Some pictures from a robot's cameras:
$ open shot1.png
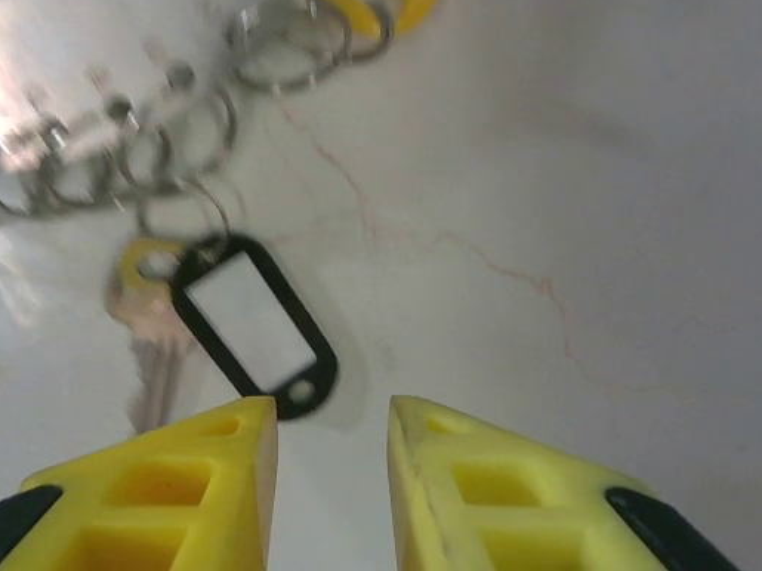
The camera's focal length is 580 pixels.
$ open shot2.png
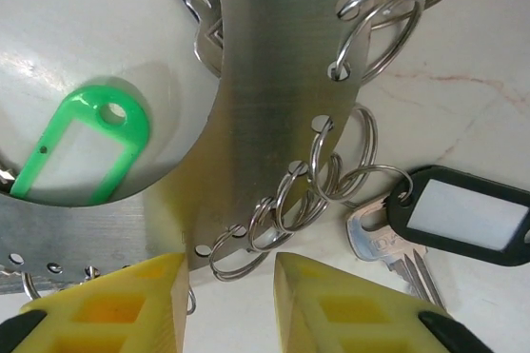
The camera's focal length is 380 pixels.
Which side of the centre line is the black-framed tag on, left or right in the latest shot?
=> right
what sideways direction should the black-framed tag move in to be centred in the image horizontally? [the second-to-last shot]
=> right
